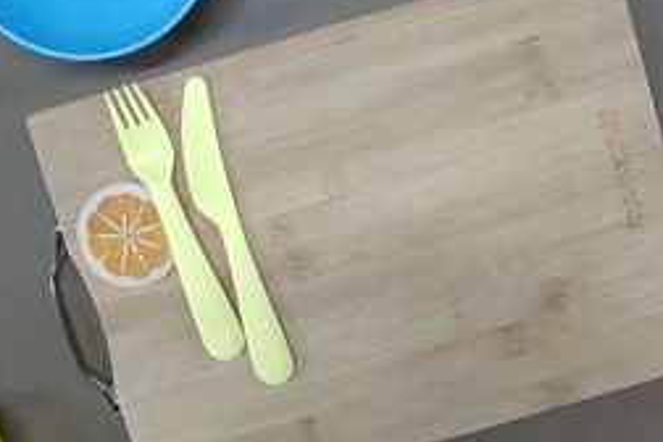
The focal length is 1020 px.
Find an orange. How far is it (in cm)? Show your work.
Location: (124, 240)
Edge pixels: (104, 186), (138, 286)
Span in pixels = √((138 - 104)² + (286 - 186)²) = 106 px
Physical span ≈ 5.7 cm
Depth = focal length · physical span / span in pixels = 1020 · 5.7 / 106 = 54.8 cm
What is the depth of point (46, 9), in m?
0.522
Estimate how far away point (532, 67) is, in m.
0.547
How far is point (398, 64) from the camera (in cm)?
54.5
